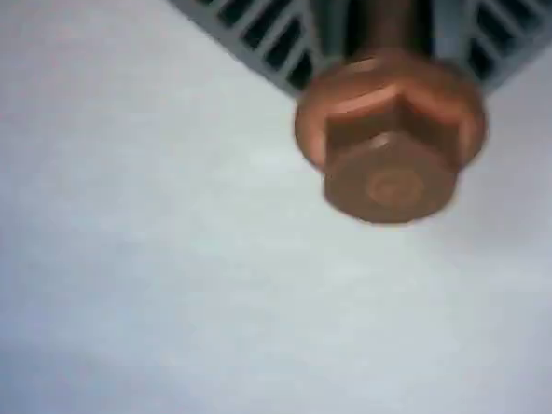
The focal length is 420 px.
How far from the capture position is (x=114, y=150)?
13.1 cm

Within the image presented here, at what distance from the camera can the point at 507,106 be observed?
13.5cm

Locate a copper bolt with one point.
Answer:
(390, 142)

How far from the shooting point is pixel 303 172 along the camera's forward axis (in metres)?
0.140

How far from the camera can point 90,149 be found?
0.427 ft

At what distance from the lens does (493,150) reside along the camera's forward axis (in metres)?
0.143
